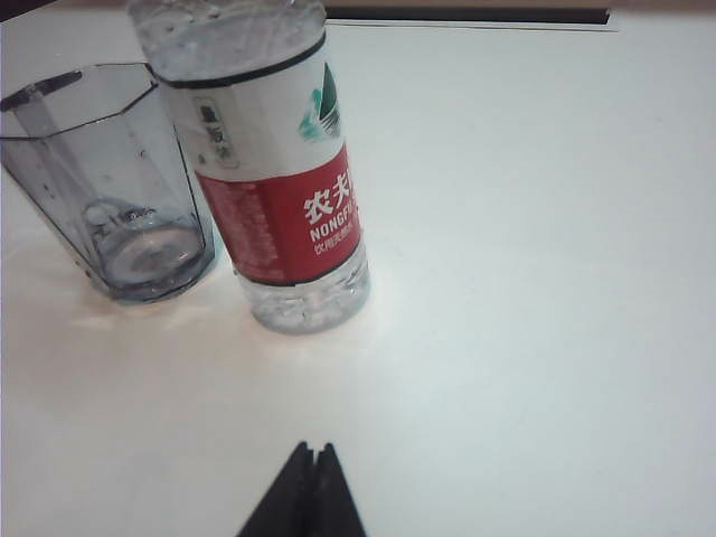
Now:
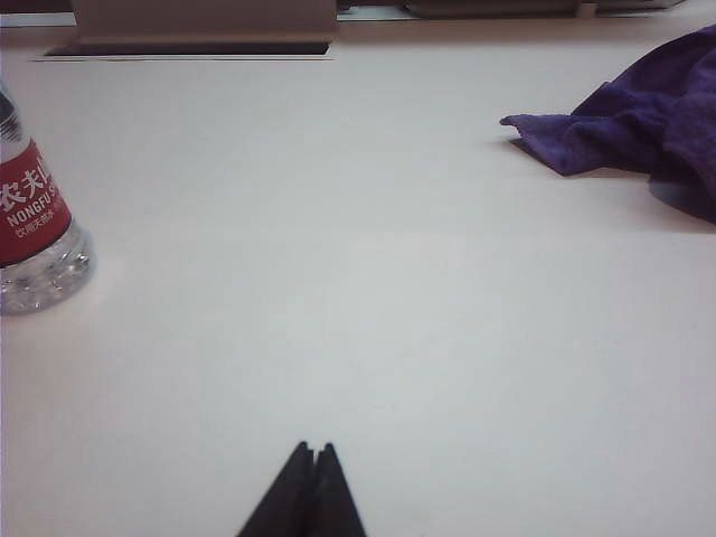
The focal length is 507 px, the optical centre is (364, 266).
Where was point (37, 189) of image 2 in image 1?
[344, 198]
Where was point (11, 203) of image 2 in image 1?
[319, 214]
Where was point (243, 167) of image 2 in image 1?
[529, 168]
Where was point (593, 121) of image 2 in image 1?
out of view
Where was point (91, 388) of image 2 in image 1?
[388, 464]
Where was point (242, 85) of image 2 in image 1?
[506, 60]
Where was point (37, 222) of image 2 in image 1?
[337, 236]
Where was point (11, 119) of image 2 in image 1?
[335, 108]
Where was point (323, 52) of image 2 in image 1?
[605, 21]
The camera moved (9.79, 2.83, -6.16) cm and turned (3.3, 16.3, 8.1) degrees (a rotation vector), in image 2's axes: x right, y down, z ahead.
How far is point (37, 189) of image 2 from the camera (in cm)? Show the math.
In image 1: (344, 198)
Lens distortion: small
Corrected for the turn = (344, 198) rotated by (-3.3, -16.3, -8.1) degrees = (187, 239)
Disparity in x = 187 - 37 = 150 px
Pixels from centre = 187 - 364 = -177 px
Depth = (focal length * move right - pixels from centre * move ahead) / disparity = (507 * 9.79 - (-177) * (-6.16)) / 150 = (4963.53 - 1090.32) / 150 = 3873.21 / 150 = 25.8 cm
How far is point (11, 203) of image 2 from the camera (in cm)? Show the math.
In image 1: (319, 214)
Lens distortion: small
Corrected for the turn = (319, 214) rotated by (-3.3, -16.3, -8.1) degrees = (161, 259)
Disparity in x = 161 - 11 = 150 px
Pixels from centre = 161 - 364 = -203 px
Depth = (focal length * move right - pixels from centre * move ahead) / disparity = (507 * 9.79 - (-203) * (-6.16)) / 150 = (4963.53 - 1250.48) / 150 = 3713.05 / 150 = 24.8 cm
